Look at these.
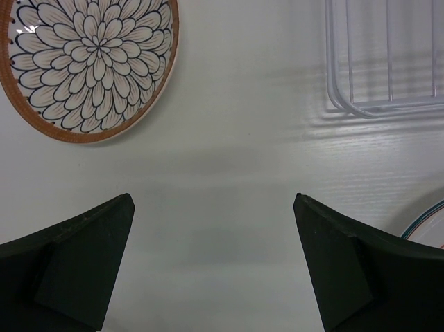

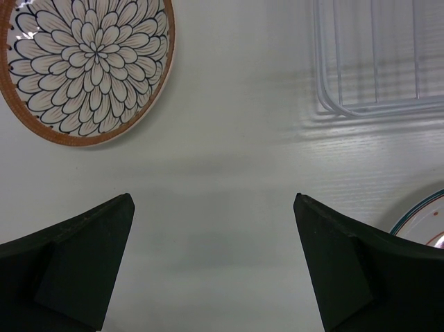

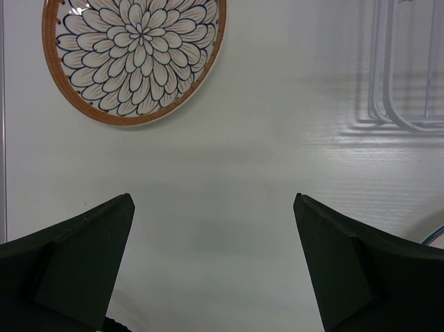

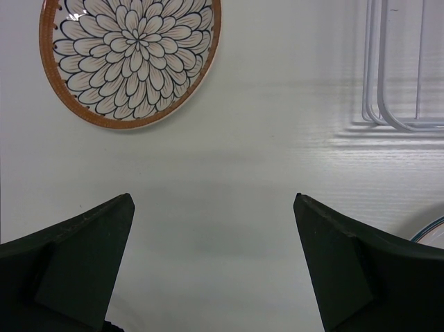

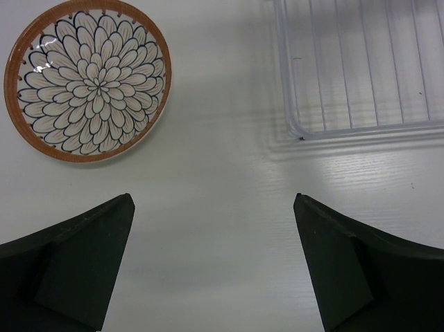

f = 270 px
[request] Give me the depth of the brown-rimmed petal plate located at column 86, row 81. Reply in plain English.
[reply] Approximately 345 millimeters.
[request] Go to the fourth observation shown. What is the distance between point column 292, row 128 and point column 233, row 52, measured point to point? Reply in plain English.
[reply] Estimated: 101 millimeters.
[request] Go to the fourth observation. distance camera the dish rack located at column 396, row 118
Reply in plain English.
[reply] I'd estimate 252 millimeters.
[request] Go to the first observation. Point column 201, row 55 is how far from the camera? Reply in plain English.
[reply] It's roughly 265 millimeters from the lens.
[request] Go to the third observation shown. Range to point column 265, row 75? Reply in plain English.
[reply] Maybe 270 millimeters.
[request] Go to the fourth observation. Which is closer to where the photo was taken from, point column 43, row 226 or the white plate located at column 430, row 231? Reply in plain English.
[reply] The white plate located at column 430, row 231 is nearer the lens.
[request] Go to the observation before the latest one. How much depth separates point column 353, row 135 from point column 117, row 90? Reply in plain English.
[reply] 40 millimeters behind.
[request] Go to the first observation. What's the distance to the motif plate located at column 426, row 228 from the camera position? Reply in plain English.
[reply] The motif plate located at column 426, row 228 sits about 228 millimeters away.
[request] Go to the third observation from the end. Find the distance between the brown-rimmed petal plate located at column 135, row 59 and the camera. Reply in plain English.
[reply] The depth is 293 millimeters.
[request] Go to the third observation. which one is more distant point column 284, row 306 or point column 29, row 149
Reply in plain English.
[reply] That would be point column 29, row 149.
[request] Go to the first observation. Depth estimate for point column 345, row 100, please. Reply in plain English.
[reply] It's roughly 240 millimeters from the lens.
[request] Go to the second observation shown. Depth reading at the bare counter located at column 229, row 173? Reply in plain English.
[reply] Its depth is about 273 millimeters.
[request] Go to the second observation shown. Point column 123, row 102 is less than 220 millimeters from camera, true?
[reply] No.
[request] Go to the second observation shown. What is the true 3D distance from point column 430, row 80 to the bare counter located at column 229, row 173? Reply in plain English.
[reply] Around 198 millimeters, point to point.
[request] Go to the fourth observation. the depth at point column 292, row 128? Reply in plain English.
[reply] The camera is 273 millimeters from point column 292, row 128.
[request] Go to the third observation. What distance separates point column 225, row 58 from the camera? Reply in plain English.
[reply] Depth: 279 millimeters.
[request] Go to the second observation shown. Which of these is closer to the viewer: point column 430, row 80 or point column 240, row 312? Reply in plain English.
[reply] Point column 430, row 80, it seems.
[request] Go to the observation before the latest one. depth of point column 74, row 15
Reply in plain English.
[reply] Depth: 301 millimeters.
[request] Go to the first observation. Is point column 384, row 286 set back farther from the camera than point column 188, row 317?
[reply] No.
